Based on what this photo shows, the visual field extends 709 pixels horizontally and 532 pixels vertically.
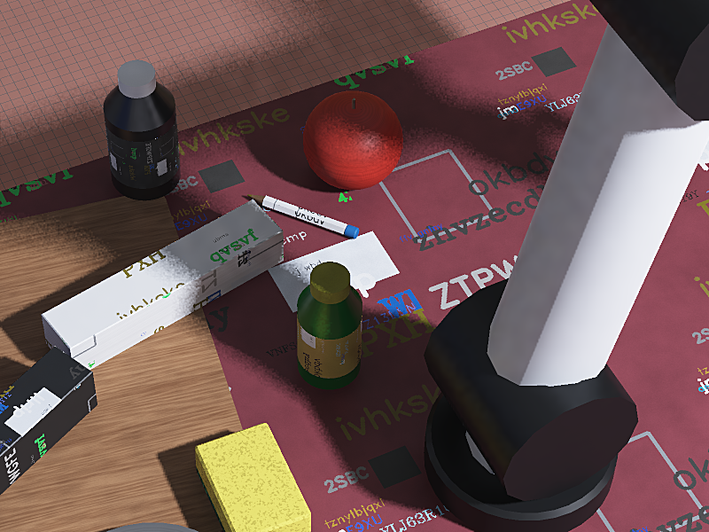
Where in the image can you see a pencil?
[307, 215]

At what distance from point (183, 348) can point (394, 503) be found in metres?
0.215

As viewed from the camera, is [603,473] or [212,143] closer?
[603,473]

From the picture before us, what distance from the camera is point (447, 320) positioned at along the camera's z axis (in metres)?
1.365

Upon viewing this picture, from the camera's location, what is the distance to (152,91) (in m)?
1.534

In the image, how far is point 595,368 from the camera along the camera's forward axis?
1.311 m

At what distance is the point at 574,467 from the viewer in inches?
53.62

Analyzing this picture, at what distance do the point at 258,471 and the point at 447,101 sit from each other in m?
0.437

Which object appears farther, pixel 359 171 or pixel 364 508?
pixel 359 171

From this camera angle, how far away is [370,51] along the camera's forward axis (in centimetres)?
261.3

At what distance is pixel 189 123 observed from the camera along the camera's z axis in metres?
2.522

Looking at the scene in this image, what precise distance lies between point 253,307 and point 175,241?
0.082 m

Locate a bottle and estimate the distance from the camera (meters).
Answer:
(329, 328), 1.426 meters

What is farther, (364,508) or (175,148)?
(175,148)

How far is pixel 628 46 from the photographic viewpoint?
1.122 meters

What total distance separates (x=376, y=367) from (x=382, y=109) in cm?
22.2

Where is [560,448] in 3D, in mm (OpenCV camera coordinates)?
(143, 126, 1330)

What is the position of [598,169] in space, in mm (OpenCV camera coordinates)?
(150, -59, 1182)

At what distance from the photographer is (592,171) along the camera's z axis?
1.186 metres
